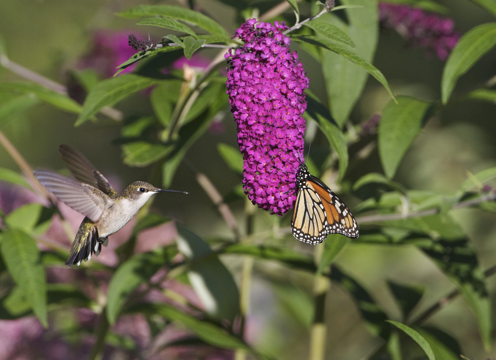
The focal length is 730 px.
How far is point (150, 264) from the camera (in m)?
0.498
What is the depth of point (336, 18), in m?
0.473
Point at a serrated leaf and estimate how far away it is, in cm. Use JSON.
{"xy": [176, 16], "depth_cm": 42.1}
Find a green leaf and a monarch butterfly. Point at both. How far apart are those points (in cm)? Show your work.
Green leaf: pixel (196, 326), depth ≈ 51.6 cm
Monarch butterfly: pixel (319, 210), depth ≈ 47.8 cm
Gap in the image plane ≈ 11.7 cm
Depth gap = 51.6 − 47.8 = 3.8 cm
Straight-line distance = √(gap in the image plane² + depth gap²) = √(11.7² + 3.8²) = 12.3 cm
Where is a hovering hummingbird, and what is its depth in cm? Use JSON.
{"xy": [92, 201], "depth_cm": 44.3}
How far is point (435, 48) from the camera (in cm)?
59.3
